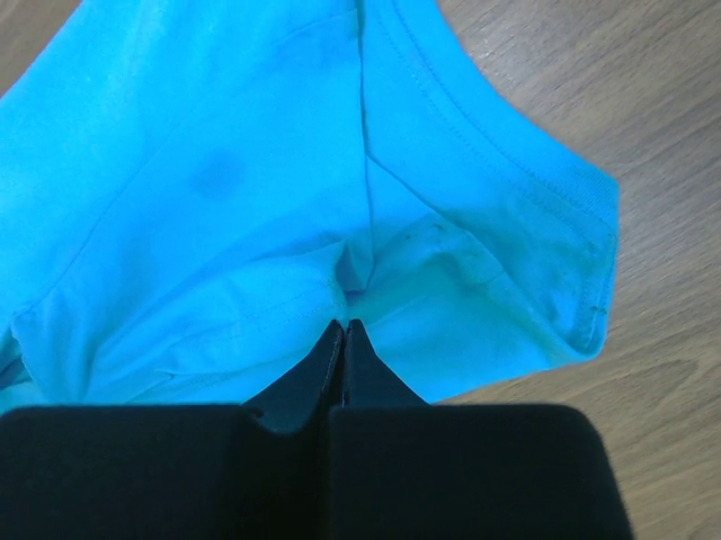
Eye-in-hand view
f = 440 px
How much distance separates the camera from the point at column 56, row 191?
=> about 20.9 cm
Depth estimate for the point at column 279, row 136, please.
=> about 18.4 cm
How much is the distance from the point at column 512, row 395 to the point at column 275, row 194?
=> about 13.8 cm
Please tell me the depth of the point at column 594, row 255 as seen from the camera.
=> about 16.8 cm
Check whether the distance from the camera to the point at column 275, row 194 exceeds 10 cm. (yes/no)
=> yes
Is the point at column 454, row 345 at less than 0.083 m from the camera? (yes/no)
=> no
